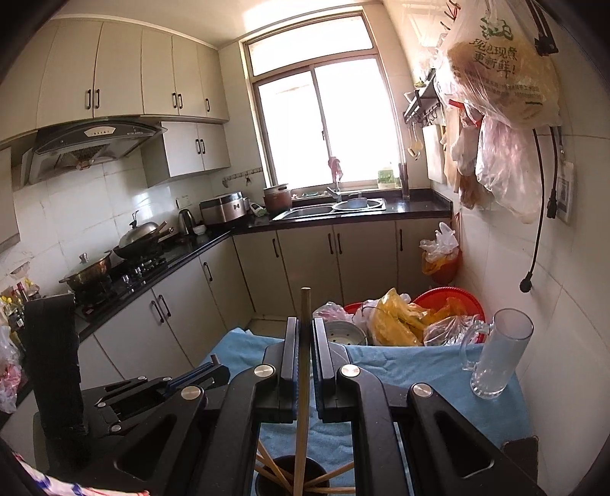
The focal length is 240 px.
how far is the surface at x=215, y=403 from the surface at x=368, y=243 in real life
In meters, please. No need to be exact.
Measured point to point, the surface at x=368, y=243 and the surface at x=215, y=403 are 1.34 meters apart.
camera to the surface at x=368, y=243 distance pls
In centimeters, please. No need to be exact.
The depth of the surface at x=368, y=243 is 132 centimeters.
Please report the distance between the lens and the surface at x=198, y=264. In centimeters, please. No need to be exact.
Seen from the camera, the surface at x=198, y=264 lies at a depth of 129 centimeters.
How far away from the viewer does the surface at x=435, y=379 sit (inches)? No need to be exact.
Seen from the camera, the surface at x=435, y=379 lies at a depth of 14 inches.
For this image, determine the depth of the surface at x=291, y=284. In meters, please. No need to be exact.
The surface at x=291, y=284 has a depth from the camera of 1.64 meters.
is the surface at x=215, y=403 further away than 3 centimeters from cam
yes
